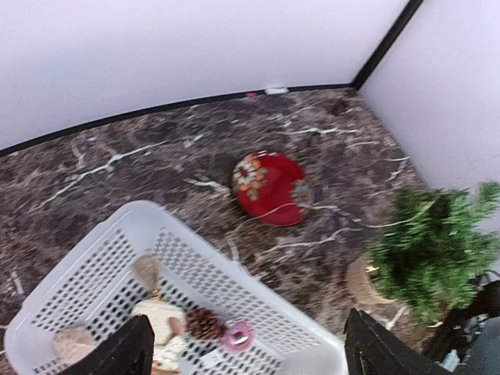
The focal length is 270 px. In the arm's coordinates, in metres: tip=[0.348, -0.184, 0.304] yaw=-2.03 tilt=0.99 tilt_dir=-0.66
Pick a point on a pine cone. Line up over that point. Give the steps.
Pine cone: at (204, 326)
Where the gripper would land: (189, 332)
Gap right in the image ≈ 0.018 m
Gap up in the image ≈ 0.009 m
Image right, in the arm's axes = (cos(yaw), sin(yaw)) = (cos(-2.03), sin(-2.03)) = (-0.443, -0.896)
Image up, in the arm's axes = (-sin(yaw), cos(yaw)) = (0.896, -0.443)
Move = gap right × image right + gap up × image up = 0.018 × (-0.443, -0.896) + 0.009 × (0.896, -0.443) = (0.000, -0.020) m
New position = tip + move = (0.348, -0.184) + (0.000, -0.020) = (0.348, -0.204) m
Length of the move = √(0.000² + (-0.020)²) = 0.02000 m
Already lined up (within 0.02 m)? 0.02000 ≥ 0.02, so no
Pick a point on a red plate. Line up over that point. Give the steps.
Red plate: at (269, 185)
Where the gripper would land: (189, 332)
Gap right in the image ≈ 0.133 m
Gap up in the image ≈ 0.259 m
Image right, in the arm's axes = (cos(yaw), sin(yaw)) = (cos(-2.03), sin(-2.03)) = (-0.443, -0.896)
Image up, in the arm's axes = (-sin(yaw), cos(yaw)) = (0.896, -0.443)
Move = gap right × image right + gap up × image up = 0.133 × (-0.443, -0.896) + 0.259 × (0.896, -0.443) = (0.173, -0.234) m
New position = tip + move = (0.348, -0.184) + (0.173, -0.234) = (0.521, -0.418) m
Length of the move = √(0.173² + (-0.234)²) = 0.291 m
Already lined up (within 0.02 m)? 0.291 ≥ 0.02, so no
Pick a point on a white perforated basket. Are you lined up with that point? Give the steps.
White perforated basket: at (92, 291)
Where the gripper would land: (189, 332)
Gap right in the image ≈ -0.132 m
Gap up in the image ≈ 0.039 m
Image right, in the arm's axes = (cos(yaw), sin(yaw)) = (cos(-2.03), sin(-2.03)) = (-0.443, -0.896)
Image up, in the arm's axes = (-sin(yaw), cos(yaw)) = (0.896, -0.443)
Move = gap right × image right + gap up × image up = -0.132 × (-0.443, -0.896) + 0.039 × (0.896, -0.443) = (0.093, 0.101) m
New position = tip + move = (0.348, -0.184) + (0.093, 0.101) = (0.441, -0.083) m
Length of the move = √(0.093² + 0.101²) = 0.137 m
Lined up (within 0.02 m)? 0.137 ≥ 0.02, so no
